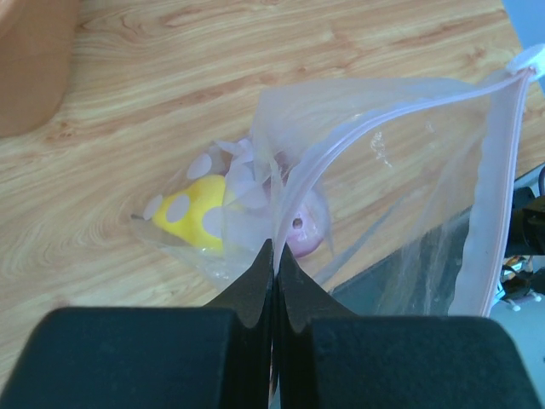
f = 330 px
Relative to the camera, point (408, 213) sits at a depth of 44 cm.
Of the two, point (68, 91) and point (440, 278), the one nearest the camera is point (68, 91).
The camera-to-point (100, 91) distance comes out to 34 cm.
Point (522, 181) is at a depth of 52 cm.
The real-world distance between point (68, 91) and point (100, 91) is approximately 3 cm.
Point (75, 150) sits 33 cm from the camera.
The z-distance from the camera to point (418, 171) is 45 cm.
